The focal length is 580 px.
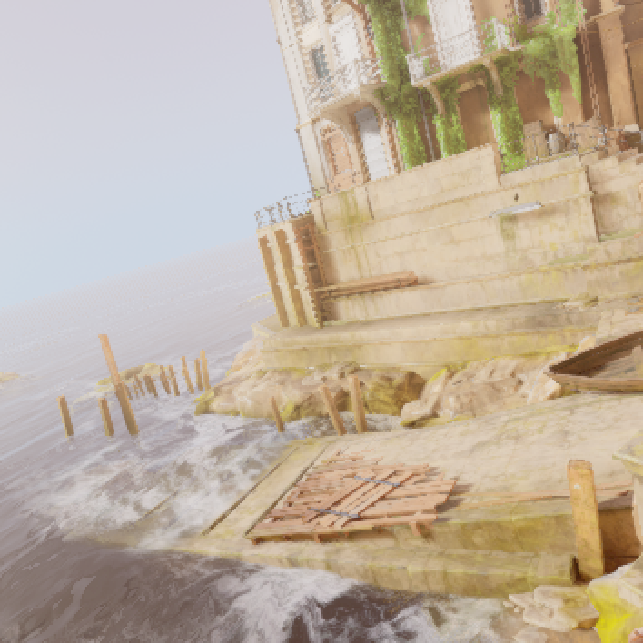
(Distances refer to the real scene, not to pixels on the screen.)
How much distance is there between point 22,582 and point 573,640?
52.4 ft

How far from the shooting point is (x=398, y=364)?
23.3 m

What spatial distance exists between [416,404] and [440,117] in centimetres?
1302

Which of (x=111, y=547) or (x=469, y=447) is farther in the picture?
(x=111, y=547)

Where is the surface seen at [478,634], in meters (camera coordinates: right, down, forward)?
(2.79, 5.79, 11.11)

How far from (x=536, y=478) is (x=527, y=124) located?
17071 millimetres

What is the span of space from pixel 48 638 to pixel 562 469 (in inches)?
528

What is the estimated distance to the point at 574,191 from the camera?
2028 centimetres

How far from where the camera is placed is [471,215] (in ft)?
73.4

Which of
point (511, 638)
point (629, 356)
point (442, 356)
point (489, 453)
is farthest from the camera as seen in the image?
point (442, 356)

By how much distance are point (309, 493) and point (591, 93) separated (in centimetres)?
1890

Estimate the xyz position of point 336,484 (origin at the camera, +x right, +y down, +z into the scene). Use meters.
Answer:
(0.31, 4.55, 16.26)

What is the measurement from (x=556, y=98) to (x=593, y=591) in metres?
19.9

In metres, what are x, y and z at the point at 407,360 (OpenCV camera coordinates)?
(3.11, 1.56, 23.18)

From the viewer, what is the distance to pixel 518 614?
11.0 meters

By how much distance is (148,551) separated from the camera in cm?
1608

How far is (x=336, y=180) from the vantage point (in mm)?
31371

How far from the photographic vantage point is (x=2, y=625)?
15242 mm

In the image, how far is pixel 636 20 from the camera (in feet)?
76.0

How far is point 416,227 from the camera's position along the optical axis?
2373 cm

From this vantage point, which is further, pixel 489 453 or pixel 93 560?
pixel 93 560

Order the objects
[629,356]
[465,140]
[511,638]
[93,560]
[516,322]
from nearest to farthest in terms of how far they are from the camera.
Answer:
[511,638], [629,356], [93,560], [516,322], [465,140]
